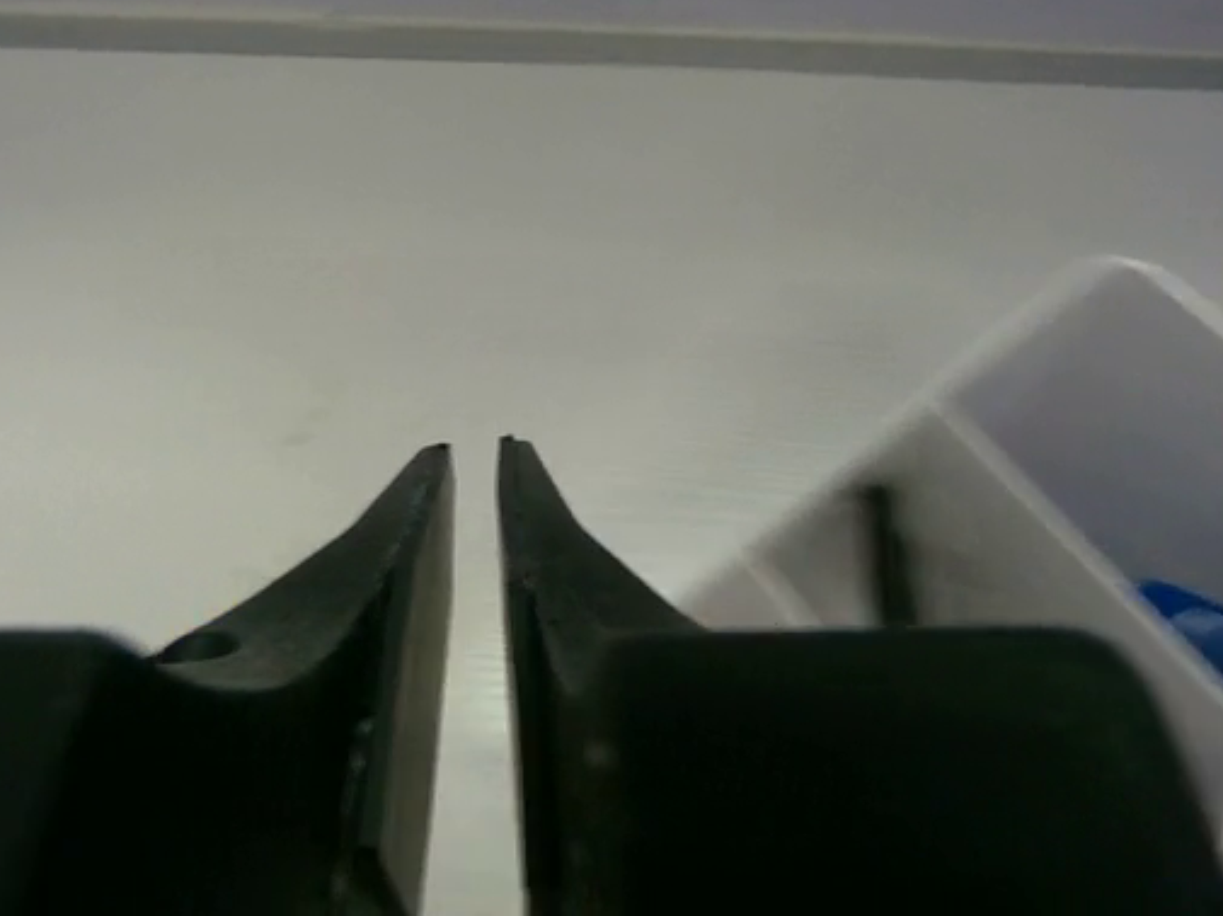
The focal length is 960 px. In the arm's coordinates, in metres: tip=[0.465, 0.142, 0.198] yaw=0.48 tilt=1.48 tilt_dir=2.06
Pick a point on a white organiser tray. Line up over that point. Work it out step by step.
White organiser tray: pixel (1093, 456)
Going straight down, the gripper lands at: (528, 720)
Error right in the image: about 0.142 m
Error up in the image: about 0.039 m
Image right, in the arm's axes = (cos(yaw), sin(yaw)) = (cos(0.48), sin(0.48)) = (0.887, 0.462)
Image up, in the arm's axes = (-sin(yaw), cos(yaw)) = (-0.462, 0.887)
Move = error right * image right + error up * image up = 0.142 * (0.887, 0.462) + 0.039 * (-0.462, 0.887) = (0.108, 0.100) m
Goal = tip + move = (0.465, 0.142) + (0.108, 0.100) = (0.573, 0.242) m
Distance to move = sqrt(0.108^2 + 0.100^2) = 0.147 m
Lined up before moving (within 0.02 m)? 0.147 >= 0.02, so no
